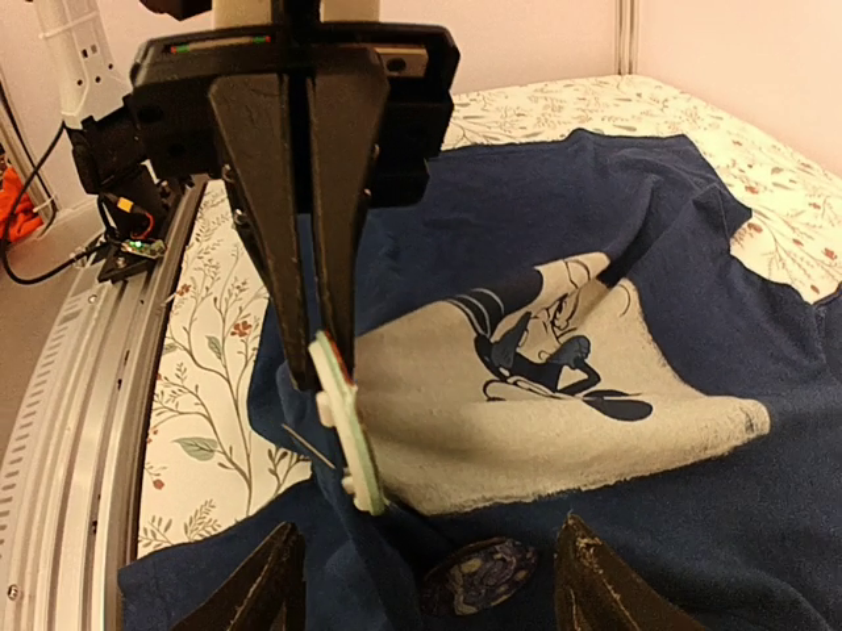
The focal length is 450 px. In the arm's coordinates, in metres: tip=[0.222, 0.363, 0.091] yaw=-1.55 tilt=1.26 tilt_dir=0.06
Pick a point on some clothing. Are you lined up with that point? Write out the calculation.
Clothing: at (571, 351)
Going straight down, the gripper lands at: (455, 596)
Error right in the picture ≈ 0.068 m
Error up in the picture ≈ 0.121 m
Picture right, in the arm's axes = (cos(yaw), sin(yaw)) = (cos(-1.55), sin(-1.55)) = (0.021, -1.000)
Picture up, in the arm's axes = (-sin(yaw), cos(yaw)) = (1.000, 0.021)
Move = error right · picture right + error up · picture up = 0.068 · (0.021, -1.000) + 0.121 · (1.000, 0.021) = (0.122, -0.065) m
New position = tip + move = (0.222, 0.363) + (0.122, -0.065) = (0.344, 0.298) m
Length of the move = √(0.122² + (-0.065)²) = 0.138 m
Lined up (within 0.02 m)? 0.138 ≥ 0.02, so no
